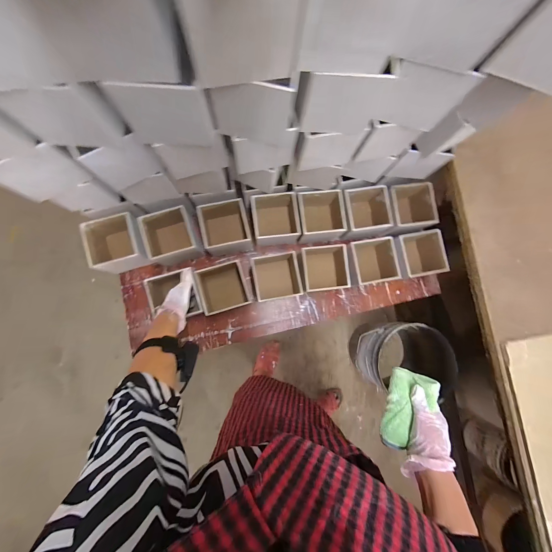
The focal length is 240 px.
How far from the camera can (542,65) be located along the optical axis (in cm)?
28.8

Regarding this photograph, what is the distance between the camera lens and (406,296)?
0.726m

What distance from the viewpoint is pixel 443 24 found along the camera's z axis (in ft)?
0.880

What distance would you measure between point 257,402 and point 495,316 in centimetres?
57.9

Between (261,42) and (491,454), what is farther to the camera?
(491,454)

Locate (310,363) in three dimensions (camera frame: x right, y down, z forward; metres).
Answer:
(0.169, 0.428, 1.187)

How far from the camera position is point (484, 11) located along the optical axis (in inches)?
10.11

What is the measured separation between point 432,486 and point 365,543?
240 mm

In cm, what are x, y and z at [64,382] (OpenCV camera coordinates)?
(-106.7, 53.8, 122.3)

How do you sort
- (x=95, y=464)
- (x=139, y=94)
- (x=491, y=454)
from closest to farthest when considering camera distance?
(x=95, y=464) < (x=139, y=94) < (x=491, y=454)

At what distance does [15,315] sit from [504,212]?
5.966 ft

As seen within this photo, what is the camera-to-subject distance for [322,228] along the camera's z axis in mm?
759

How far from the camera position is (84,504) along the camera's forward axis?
0.178 meters

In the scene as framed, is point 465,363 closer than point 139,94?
No

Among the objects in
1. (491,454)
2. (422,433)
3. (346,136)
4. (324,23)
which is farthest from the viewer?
(491,454)

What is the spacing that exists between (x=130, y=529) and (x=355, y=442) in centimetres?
120.9

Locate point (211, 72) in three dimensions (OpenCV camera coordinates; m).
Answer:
(-0.074, -0.234, 0.278)

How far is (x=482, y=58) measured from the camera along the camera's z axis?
0.302 m

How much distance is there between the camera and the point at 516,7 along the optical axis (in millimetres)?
250

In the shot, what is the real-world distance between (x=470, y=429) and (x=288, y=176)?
1428mm

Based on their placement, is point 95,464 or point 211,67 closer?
point 95,464

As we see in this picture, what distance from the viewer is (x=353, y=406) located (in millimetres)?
1155

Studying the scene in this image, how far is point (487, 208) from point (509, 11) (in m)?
0.408
